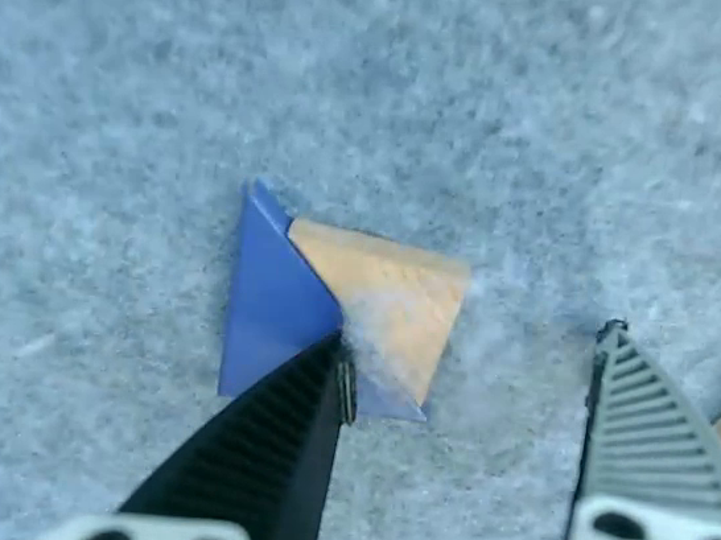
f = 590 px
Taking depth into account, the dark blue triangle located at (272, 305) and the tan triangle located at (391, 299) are 0.9 inches apart.
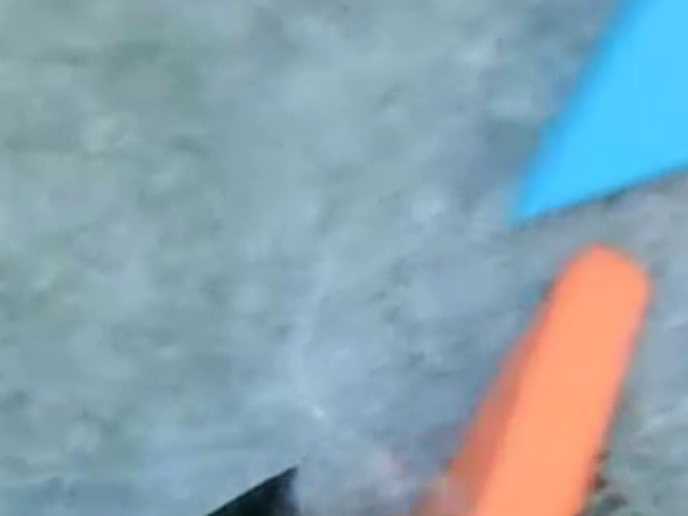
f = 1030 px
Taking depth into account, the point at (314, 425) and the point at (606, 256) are 1.5 inches apart.
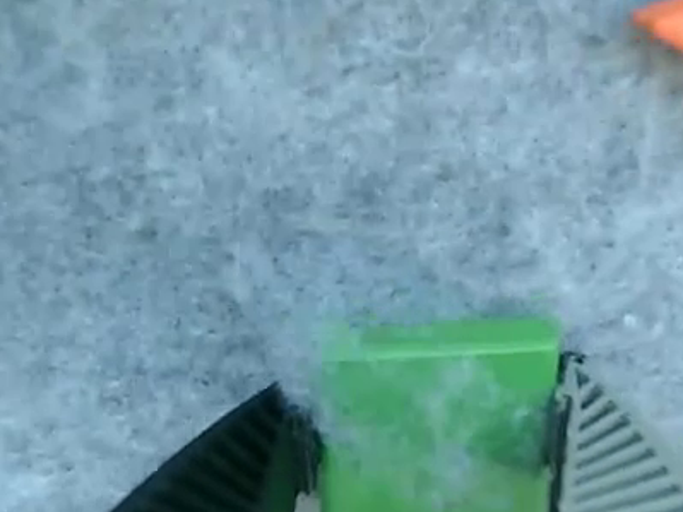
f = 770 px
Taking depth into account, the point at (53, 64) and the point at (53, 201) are 0.7 inches apart.
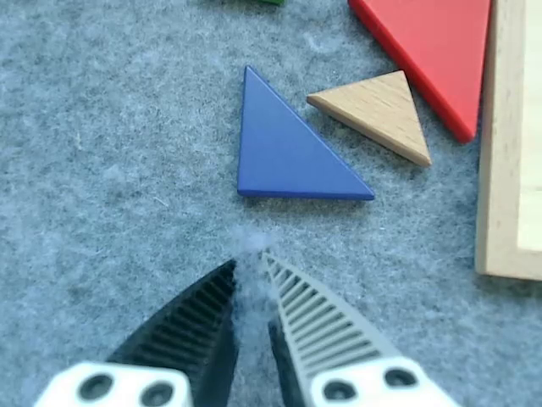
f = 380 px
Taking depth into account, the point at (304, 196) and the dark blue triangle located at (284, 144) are 0.7 inches apart.
